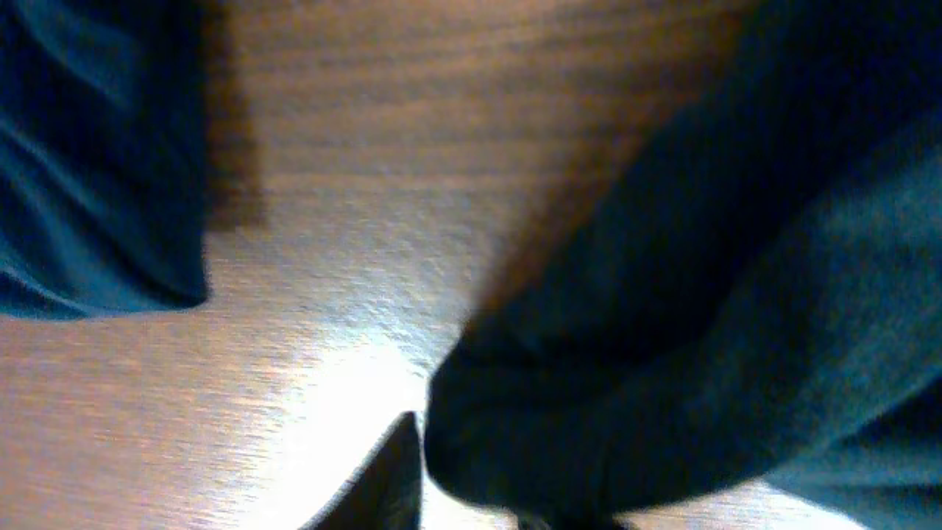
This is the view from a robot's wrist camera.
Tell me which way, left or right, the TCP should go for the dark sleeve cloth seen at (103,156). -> left
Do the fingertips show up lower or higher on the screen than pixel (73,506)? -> higher
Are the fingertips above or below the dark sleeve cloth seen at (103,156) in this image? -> below
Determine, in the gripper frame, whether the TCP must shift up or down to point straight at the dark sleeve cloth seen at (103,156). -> up
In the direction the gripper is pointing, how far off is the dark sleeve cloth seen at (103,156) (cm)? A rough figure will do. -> 1 centimeter
